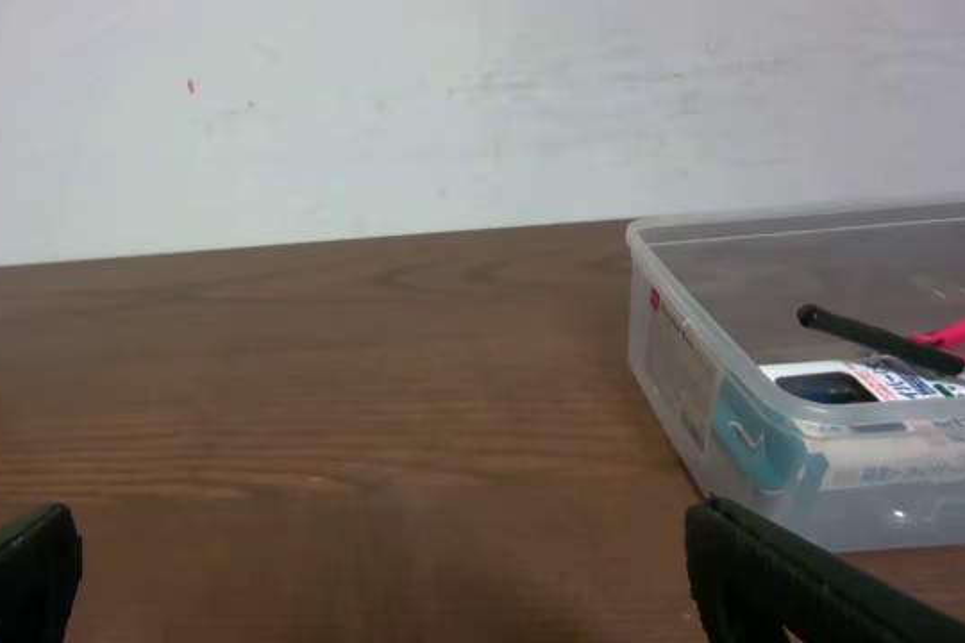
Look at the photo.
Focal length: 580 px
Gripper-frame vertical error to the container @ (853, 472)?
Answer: Down: 0.082 m
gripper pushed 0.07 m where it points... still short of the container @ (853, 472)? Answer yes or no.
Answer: Yes
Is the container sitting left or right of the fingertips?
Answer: Right
